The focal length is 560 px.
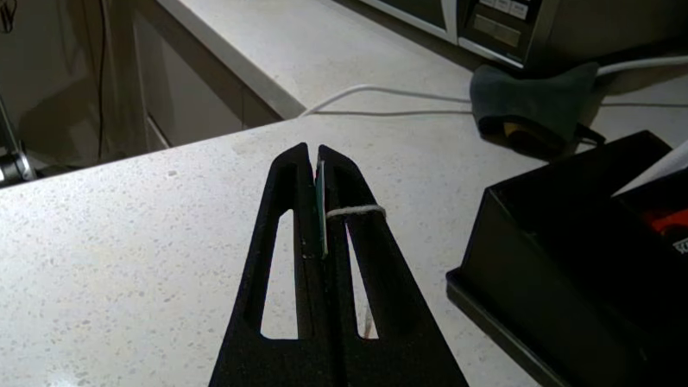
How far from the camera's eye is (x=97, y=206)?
1.443ft

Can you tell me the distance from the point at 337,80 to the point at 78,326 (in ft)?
1.365

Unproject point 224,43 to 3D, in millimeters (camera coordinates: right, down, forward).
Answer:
(-162, -202, 750)

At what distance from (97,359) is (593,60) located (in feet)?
2.054

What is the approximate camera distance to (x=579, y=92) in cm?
59.7

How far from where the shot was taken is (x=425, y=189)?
502 millimetres

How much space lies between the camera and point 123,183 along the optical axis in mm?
466

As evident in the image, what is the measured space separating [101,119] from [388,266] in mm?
1729

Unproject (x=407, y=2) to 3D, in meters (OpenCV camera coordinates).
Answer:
(0.078, -0.243, 0.735)

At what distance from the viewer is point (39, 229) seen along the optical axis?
410 mm

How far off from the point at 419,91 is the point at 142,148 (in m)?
1.023

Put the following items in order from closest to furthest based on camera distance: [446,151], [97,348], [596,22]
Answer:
[97,348] → [446,151] → [596,22]

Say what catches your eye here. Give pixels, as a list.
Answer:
- thin white string (355,209)

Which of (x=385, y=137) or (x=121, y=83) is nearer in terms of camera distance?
(x=385, y=137)

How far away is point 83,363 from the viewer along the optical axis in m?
0.321

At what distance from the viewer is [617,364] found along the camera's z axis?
0.307 m

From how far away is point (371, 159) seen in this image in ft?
1.746

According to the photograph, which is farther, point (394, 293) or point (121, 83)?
point (121, 83)
